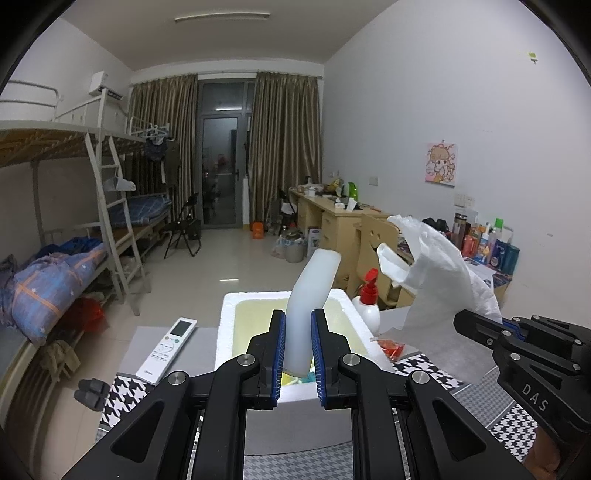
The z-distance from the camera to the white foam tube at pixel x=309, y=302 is 13cm.
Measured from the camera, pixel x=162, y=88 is 244cm away.
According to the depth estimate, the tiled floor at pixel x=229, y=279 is 219cm from the camera.
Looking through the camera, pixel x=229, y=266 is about 244cm away.
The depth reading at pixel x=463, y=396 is 28cm.
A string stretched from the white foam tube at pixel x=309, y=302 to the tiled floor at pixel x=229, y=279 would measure 218cm.
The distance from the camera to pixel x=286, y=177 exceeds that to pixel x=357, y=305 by 321cm.
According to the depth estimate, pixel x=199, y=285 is 203cm from the camera.
